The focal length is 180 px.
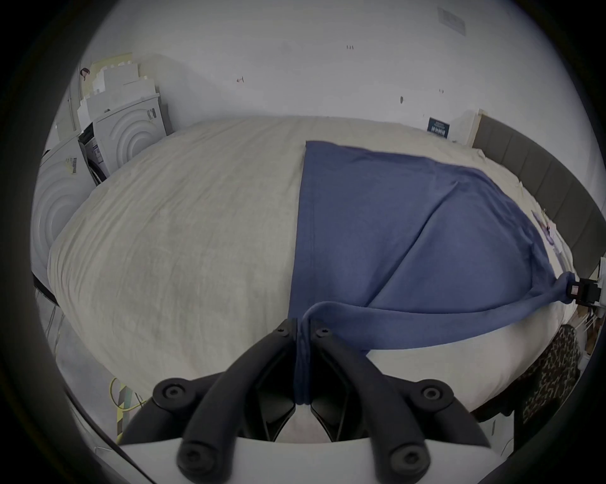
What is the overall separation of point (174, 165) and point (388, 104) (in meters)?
1.14

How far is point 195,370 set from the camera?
10.3cm

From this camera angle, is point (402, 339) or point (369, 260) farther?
point (369, 260)

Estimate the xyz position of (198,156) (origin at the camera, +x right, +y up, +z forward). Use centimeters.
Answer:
(-28.2, 23.3, 39.2)

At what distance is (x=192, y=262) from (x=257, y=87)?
1146 mm

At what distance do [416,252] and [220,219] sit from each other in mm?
246

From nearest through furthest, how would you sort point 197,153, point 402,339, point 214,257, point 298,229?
point 402,339
point 214,257
point 298,229
point 197,153

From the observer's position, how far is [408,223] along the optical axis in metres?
0.21

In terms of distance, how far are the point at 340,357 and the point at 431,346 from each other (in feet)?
0.40

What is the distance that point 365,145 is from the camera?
42.3cm

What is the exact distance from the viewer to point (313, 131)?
0.50 meters

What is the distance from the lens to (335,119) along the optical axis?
0.73 meters

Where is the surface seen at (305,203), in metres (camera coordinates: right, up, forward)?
(0.002, 0.053, 0.236)

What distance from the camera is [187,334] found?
0.12 metres

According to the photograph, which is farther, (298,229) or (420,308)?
(298,229)

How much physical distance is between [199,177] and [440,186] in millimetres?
484

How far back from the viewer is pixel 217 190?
0.886 feet

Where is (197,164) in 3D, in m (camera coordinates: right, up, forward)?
(-0.255, 0.188, 0.353)

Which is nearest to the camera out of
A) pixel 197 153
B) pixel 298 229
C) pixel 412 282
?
pixel 412 282

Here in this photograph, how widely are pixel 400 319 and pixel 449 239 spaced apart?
146mm

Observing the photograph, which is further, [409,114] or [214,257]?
[409,114]

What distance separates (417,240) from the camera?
186mm

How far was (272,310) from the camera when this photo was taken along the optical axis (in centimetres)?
14.3
